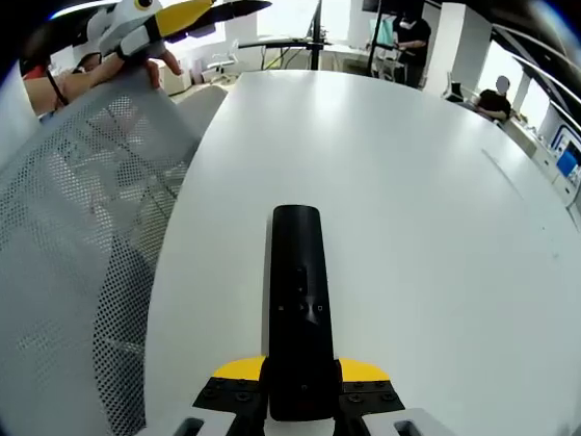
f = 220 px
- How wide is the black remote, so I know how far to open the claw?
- ~0.033 m
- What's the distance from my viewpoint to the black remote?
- ~0.103 m
